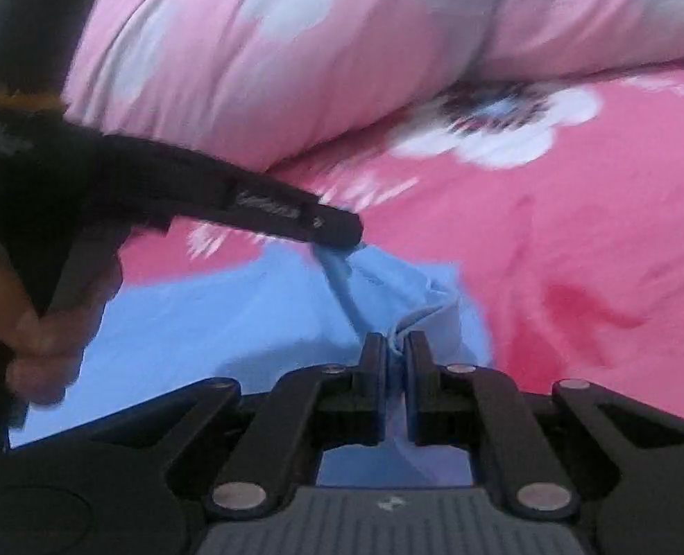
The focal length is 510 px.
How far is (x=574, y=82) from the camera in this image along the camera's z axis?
1.644 feet

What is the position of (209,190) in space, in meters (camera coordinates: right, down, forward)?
(-0.042, -0.027, 0.158)

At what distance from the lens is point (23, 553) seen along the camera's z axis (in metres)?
0.047

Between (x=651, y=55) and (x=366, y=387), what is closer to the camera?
(x=366, y=387)

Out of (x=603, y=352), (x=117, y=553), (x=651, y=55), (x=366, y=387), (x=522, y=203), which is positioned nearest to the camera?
(x=117, y=553)

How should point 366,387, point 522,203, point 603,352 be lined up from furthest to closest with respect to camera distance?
1. point 522,203
2. point 603,352
3. point 366,387

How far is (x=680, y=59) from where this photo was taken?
49.6 centimetres

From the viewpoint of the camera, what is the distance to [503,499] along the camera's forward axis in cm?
5.9

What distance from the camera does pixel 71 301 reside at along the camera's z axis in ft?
0.515

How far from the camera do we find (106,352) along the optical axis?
0.364 metres

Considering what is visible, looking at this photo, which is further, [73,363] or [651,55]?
[651,55]

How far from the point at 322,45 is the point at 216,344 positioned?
25.6 cm

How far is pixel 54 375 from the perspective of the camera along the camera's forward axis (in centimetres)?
16.6

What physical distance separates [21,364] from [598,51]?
22.78 inches

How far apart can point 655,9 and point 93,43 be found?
1.896ft

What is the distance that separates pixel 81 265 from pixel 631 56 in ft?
1.916

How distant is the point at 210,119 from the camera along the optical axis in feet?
1.391

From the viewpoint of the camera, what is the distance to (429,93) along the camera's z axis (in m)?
0.518

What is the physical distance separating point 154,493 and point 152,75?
1.377 feet

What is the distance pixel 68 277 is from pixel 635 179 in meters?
0.385

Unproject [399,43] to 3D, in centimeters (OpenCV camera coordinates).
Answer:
(4.8, -20.9, 42.9)

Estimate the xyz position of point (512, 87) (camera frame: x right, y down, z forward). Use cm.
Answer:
(18.5, -20.9, 52.1)

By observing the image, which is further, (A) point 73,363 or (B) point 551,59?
(B) point 551,59
